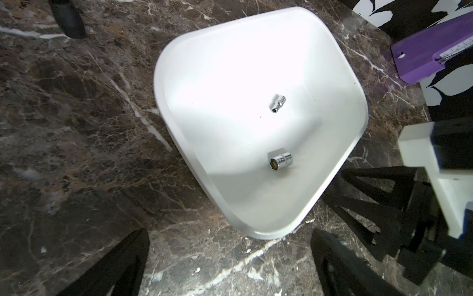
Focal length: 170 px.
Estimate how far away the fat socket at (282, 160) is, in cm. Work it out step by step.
Physical size ≈ 2.8 cm
Endpoints: (270, 165), (292, 157)
Apparent size = sqrt((292 - 270)^2 + (165 - 157)^2) = 23 px
Distance from the camera = focal length * physical size / apparent size = 170 * 2.8 / 23 = 20.7 cm
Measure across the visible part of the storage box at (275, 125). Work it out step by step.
Physical size ≈ 16.1 cm
Endpoints: (216, 25), (318, 199)
Apparent size = sqrt((318 - 216)^2 + (199 - 25)^2) = 202 px
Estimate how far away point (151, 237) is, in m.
0.144
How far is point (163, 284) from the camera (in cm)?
14.0
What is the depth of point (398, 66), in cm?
46.4
